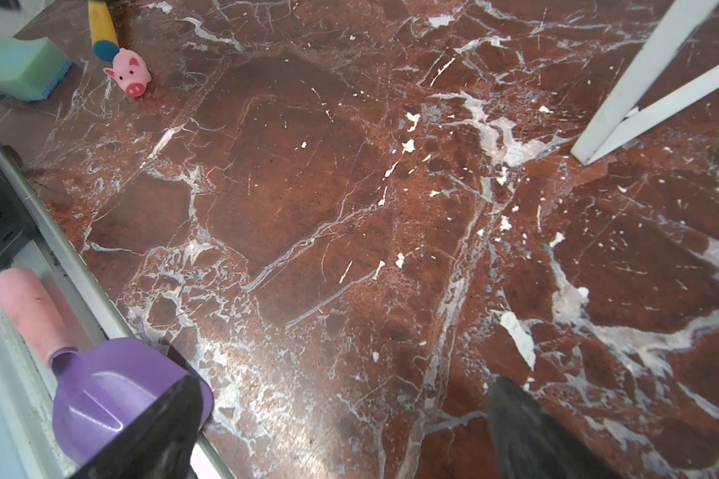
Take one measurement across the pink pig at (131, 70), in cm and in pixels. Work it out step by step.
True size ~ 3.5 cm
Edge pixels: (119, 87), (141, 58)
Size in the image = sqrt((141 - 119)**2 + (87 - 58)**2) = 36 px
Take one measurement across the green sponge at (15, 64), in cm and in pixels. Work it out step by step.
True size ~ 7.1 cm
Edge pixels: (15, 38), (16, 98)
Size in the image = sqrt((16 - 15)**2 + (98 - 38)**2) = 60 px
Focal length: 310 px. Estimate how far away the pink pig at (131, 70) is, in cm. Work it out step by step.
Depth = focal length * true size / size in the image = 310 * 3.5 / 36 = 30.1 cm
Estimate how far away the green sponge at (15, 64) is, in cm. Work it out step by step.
Depth = focal length * true size / size in the image = 310 * 7.1 / 60 = 36.7 cm
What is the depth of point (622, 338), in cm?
15.9
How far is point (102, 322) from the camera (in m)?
0.232
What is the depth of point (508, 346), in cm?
16.9
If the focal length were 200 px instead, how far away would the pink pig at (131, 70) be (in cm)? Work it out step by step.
Depth = focal length * true size / size in the image = 200 * 3.5 / 36 = 19.4 cm
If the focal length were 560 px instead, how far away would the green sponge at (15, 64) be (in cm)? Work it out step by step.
Depth = focal length * true size / size in the image = 560 * 7.1 / 60 = 66.3 cm
